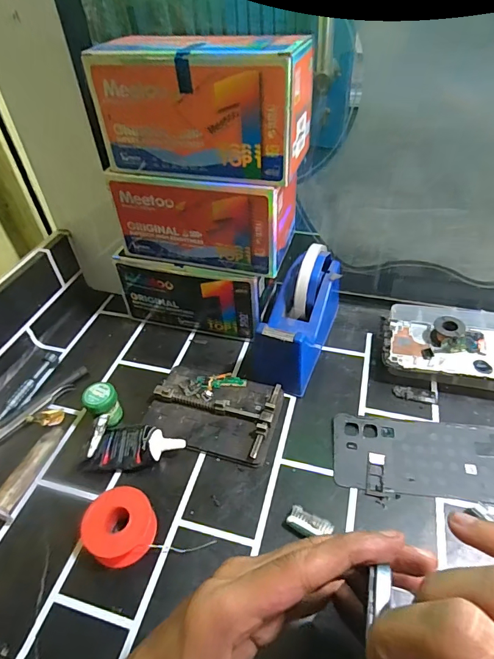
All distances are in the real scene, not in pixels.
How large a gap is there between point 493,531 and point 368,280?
444mm

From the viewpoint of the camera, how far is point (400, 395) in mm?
412

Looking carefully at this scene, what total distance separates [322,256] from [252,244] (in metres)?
0.09

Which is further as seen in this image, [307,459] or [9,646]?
[307,459]

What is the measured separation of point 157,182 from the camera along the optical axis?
15.12 inches

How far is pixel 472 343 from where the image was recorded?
1.388 feet

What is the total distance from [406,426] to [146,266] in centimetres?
32.1

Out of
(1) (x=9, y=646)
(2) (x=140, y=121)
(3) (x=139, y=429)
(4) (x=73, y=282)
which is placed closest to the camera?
(1) (x=9, y=646)

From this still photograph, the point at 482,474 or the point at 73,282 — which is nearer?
the point at 482,474

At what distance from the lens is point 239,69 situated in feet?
0.99

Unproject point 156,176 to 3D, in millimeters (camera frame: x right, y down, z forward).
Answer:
(-86, -145, 381)

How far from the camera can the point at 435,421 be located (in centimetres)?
39.4

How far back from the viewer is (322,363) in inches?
18.02

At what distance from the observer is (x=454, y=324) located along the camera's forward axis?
42.4 cm

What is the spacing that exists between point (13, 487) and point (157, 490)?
0.408ft

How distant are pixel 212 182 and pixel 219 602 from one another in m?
0.32

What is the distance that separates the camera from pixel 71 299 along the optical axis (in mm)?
543

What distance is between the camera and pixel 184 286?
46.3cm

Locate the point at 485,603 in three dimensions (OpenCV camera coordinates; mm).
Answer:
(70, 81, 119)

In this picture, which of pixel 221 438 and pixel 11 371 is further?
pixel 11 371

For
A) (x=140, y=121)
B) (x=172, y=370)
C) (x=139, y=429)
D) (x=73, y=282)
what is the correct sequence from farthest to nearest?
(x=73, y=282)
(x=172, y=370)
(x=139, y=429)
(x=140, y=121)

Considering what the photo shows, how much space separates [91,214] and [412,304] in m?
0.43

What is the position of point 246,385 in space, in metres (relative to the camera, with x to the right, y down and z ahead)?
(-0.001, 0.060, 0.430)
